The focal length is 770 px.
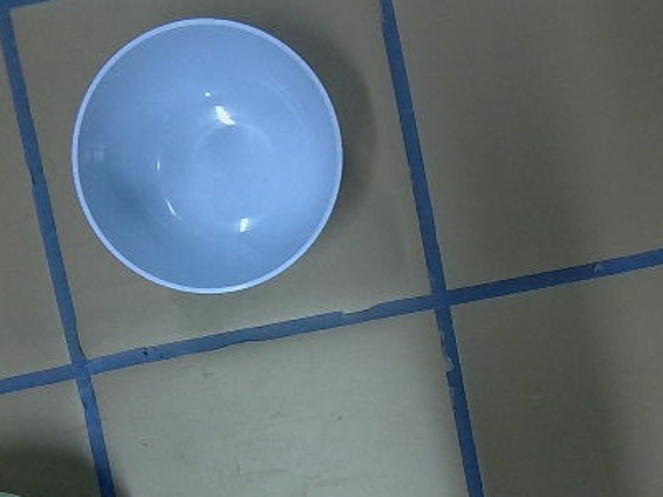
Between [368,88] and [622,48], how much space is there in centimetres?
16.0

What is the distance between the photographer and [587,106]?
481 millimetres

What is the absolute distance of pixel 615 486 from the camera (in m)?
0.48

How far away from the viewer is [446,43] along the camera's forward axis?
0.49 meters

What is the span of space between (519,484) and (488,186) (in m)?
0.20

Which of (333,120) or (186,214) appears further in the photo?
(186,214)

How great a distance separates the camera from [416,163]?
1.613 ft

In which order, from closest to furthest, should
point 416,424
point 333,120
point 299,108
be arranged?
point 333,120 < point 299,108 < point 416,424

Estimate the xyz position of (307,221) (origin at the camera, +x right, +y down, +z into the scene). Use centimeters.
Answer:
(-1.4, -1.6, 44.9)

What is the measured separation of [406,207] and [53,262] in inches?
9.16

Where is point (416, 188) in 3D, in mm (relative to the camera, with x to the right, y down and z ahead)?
(55, -38, 492)

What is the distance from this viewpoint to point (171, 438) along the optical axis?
50.7 cm

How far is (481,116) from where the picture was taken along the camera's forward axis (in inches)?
19.20

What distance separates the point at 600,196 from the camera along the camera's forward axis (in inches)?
18.92

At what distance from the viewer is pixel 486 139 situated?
1.599ft

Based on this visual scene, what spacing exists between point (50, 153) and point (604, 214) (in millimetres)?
357

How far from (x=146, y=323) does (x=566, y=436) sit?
28.3 cm

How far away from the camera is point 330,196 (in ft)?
1.40

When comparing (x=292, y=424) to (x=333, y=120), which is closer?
(x=333, y=120)

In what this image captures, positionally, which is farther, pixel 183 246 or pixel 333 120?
pixel 183 246

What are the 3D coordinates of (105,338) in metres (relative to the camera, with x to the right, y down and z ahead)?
(-0.148, 0.060, 0.511)

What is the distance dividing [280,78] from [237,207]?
0.279ft

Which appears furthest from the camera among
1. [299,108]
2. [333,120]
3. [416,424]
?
[416,424]
